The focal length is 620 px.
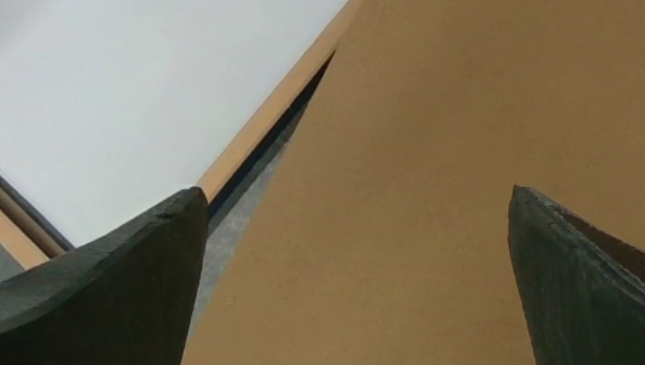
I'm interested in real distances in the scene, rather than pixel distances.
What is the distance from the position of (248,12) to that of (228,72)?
0.148 ft

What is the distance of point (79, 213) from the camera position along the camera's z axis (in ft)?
1.372

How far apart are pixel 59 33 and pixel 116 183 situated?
4.89 inches

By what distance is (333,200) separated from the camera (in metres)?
0.362

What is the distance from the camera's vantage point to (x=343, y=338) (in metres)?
0.355

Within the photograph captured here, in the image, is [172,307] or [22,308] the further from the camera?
[172,307]

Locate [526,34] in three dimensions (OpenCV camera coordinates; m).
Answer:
(0.116, -0.084, 0.338)

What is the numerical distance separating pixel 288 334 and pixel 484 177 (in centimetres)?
14.4

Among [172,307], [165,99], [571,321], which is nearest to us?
[571,321]

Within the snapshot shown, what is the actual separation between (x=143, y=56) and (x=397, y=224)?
8.55 inches

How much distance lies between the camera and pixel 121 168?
1.373 ft

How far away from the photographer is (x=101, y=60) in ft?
1.433

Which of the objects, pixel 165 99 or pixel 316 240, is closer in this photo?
pixel 316 240

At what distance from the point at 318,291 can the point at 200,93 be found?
157mm

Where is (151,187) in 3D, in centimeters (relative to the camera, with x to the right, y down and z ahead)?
(-11.1, 0.2, 41.2)

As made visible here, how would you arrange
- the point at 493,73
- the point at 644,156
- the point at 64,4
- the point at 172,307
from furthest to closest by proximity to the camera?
the point at 64,4 > the point at 493,73 > the point at 644,156 > the point at 172,307

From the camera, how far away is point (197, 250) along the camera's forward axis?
0.146 meters

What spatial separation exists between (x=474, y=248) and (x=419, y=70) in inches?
4.19

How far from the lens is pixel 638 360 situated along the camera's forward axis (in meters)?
0.080

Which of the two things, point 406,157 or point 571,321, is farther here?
point 406,157

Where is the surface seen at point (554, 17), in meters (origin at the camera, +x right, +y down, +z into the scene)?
(0.132, -0.093, 0.334)

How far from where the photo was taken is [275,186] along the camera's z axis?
37.2 cm

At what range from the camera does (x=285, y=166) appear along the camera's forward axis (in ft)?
1.219
